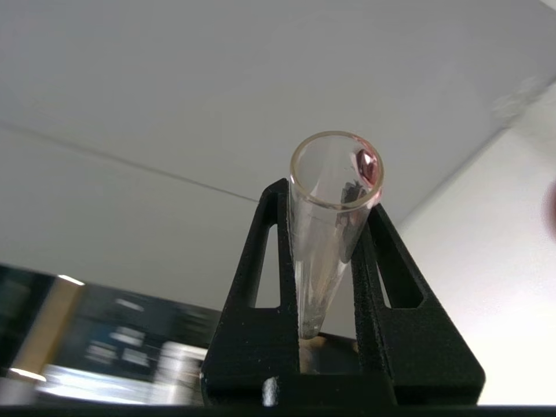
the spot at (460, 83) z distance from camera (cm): 44
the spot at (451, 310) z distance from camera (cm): 47
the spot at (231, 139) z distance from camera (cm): 52
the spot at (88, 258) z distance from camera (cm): 79
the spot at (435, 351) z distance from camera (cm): 7
